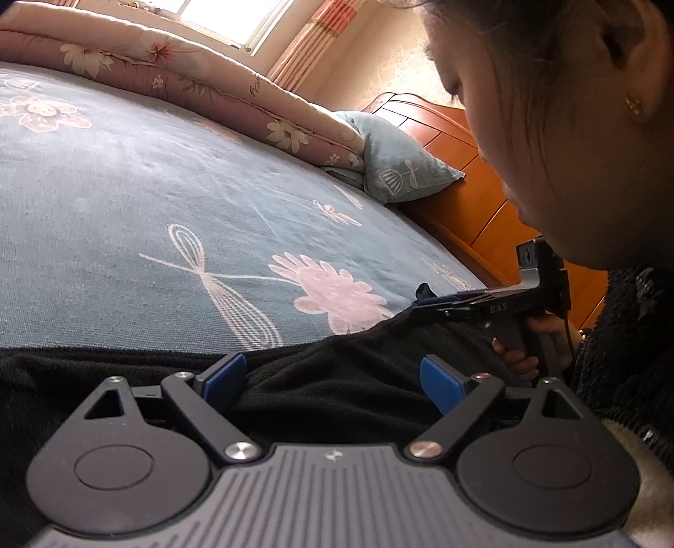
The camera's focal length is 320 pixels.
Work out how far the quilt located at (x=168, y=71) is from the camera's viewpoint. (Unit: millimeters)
Around 647 millimetres.
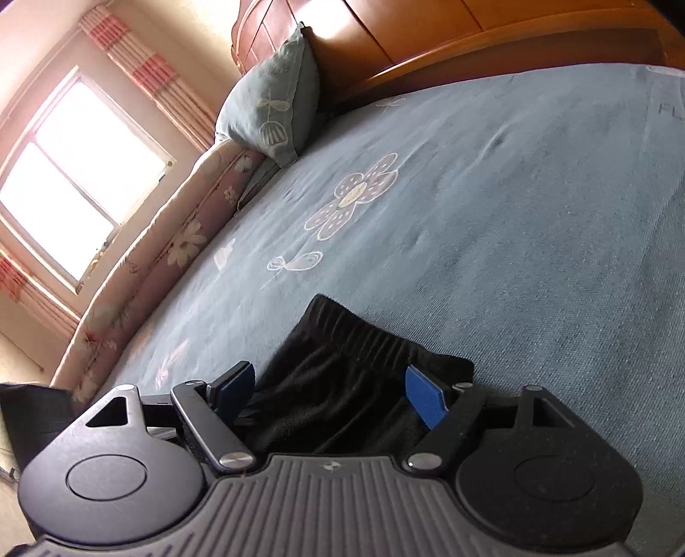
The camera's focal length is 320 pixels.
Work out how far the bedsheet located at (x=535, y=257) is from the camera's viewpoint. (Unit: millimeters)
Around 159 millimetres.
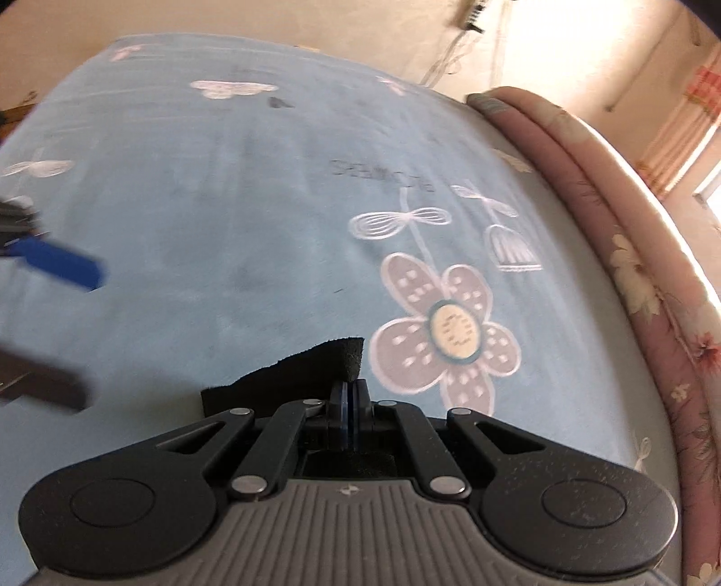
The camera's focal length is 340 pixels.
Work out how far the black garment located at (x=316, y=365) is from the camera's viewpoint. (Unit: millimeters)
Around 141 millimetres.
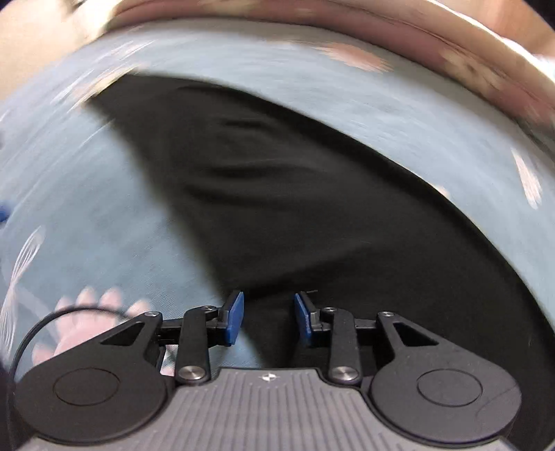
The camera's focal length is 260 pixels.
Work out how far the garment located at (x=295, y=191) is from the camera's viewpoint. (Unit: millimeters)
Around 201 millimetres.
